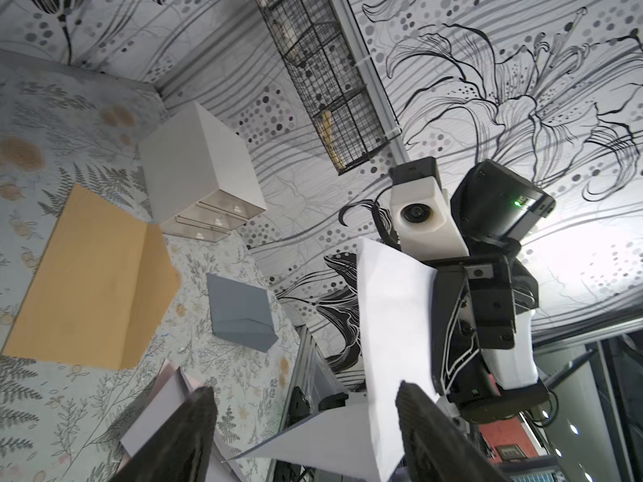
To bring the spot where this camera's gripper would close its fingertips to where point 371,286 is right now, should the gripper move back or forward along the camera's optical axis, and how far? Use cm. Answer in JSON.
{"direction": "forward", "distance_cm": 2.6}

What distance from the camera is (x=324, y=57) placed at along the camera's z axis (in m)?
0.607

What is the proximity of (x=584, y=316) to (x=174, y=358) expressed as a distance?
0.985 metres

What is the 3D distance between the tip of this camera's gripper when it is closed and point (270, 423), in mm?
539

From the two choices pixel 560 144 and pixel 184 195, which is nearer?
pixel 184 195

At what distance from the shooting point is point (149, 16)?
45.6 centimetres

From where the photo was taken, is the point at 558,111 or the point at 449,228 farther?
the point at 558,111

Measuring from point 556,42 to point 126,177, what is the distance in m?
0.855

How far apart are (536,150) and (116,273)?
85.0 centimetres

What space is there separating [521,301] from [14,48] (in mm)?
718

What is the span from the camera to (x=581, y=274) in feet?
2.394

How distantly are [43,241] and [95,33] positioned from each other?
345 mm

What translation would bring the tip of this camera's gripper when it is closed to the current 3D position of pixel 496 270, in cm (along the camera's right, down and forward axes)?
(14.0, -3.0, 12.5)

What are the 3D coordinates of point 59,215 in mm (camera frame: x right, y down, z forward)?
(-332, -30, 320)

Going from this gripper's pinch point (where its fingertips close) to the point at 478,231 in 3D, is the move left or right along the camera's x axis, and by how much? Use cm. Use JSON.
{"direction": "right", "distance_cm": 15.3}

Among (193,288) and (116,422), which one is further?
(193,288)

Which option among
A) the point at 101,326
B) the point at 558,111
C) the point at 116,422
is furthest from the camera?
the point at 558,111

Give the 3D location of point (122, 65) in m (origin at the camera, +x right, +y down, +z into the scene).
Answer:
(-0.399, -0.329, 0.516)

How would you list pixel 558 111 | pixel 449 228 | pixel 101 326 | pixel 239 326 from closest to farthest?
1. pixel 449 228
2. pixel 101 326
3. pixel 239 326
4. pixel 558 111

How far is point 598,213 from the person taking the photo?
677mm

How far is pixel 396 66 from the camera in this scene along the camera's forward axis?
0.616 meters

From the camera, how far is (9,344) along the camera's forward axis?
237 mm

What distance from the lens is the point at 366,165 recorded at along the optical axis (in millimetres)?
693

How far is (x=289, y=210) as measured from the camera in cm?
75.4

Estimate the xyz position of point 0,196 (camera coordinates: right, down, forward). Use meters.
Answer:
(-0.351, -0.045, 0.271)

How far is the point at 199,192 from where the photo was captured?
42.9cm

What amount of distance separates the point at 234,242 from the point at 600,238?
0.882 metres
